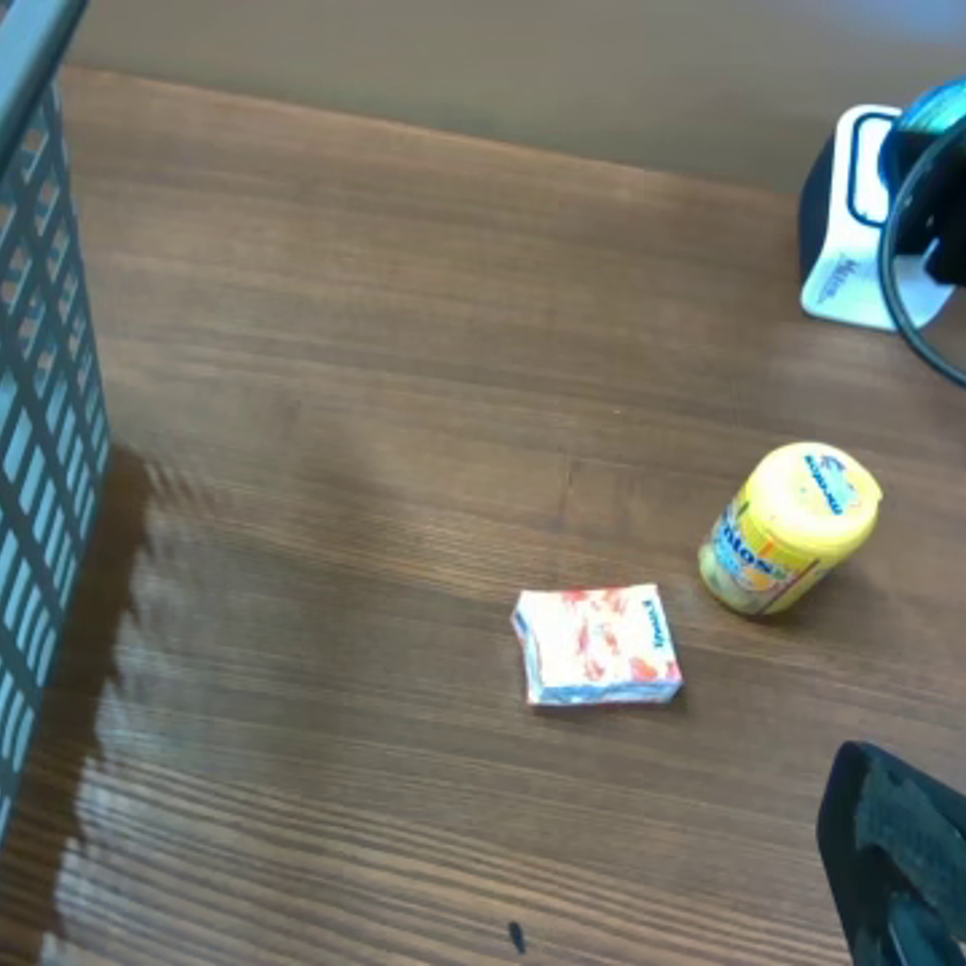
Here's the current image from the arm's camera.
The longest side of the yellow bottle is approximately 9.8 centimetres.
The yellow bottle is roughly 5.3 centimetres across.
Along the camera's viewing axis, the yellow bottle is 39.5 centimetres out.
